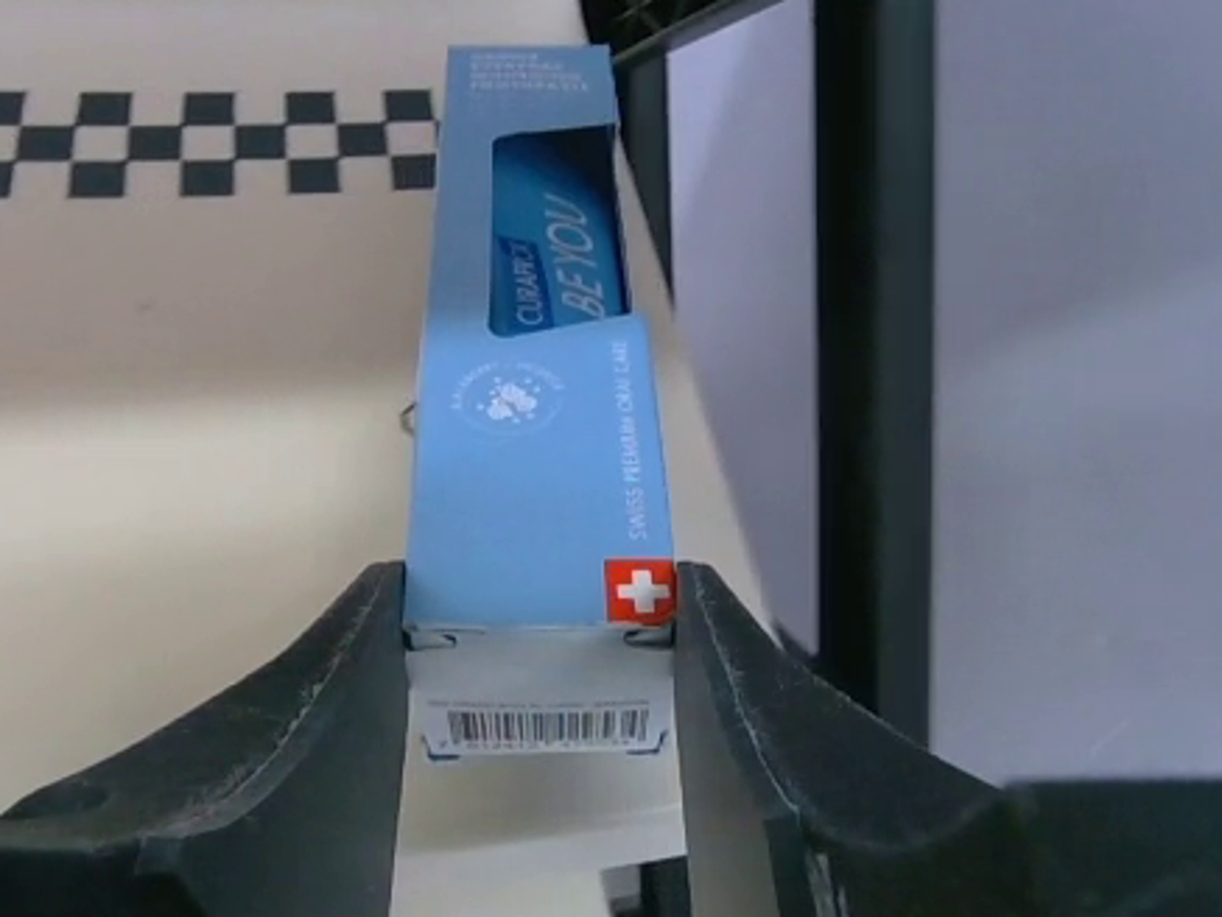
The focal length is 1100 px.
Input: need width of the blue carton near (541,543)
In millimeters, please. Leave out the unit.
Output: 35
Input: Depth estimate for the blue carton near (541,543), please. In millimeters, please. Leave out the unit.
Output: 146
